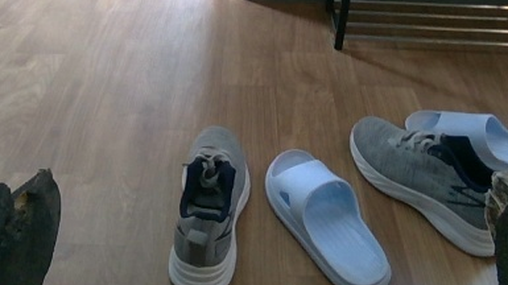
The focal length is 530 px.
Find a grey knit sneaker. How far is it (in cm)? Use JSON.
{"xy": [430, 170], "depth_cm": 73.2}
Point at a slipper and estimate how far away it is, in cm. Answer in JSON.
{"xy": [314, 202], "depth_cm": 70.8}
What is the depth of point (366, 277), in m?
0.642
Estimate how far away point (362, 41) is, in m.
1.132
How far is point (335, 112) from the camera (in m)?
0.918
